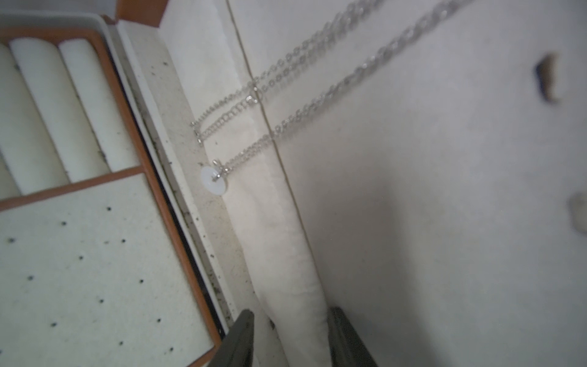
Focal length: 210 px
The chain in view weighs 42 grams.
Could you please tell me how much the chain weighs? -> 42 grams
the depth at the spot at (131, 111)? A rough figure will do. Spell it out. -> Ten centimetres
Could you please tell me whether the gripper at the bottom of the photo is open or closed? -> The gripper is open, with a gap between its two dark tips.
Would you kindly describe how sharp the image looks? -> Rather blurry and soft
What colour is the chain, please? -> The chain is silver.
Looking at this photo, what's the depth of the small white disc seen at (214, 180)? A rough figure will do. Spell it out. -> Eleven centimetres
